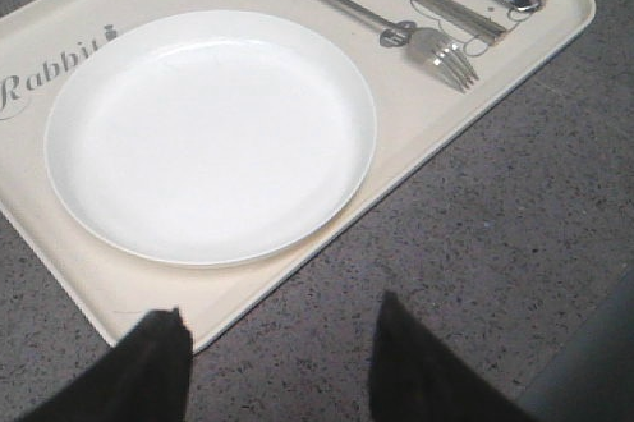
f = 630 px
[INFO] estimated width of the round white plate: 182mm
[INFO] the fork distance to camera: 404mm
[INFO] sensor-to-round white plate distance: 366mm
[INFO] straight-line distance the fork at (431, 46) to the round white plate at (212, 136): 154mm
